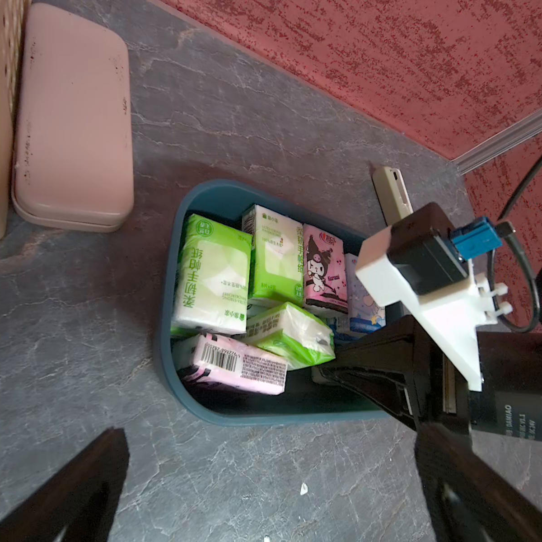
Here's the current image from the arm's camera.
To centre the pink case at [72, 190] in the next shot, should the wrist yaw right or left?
Left
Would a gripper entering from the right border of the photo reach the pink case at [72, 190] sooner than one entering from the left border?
No
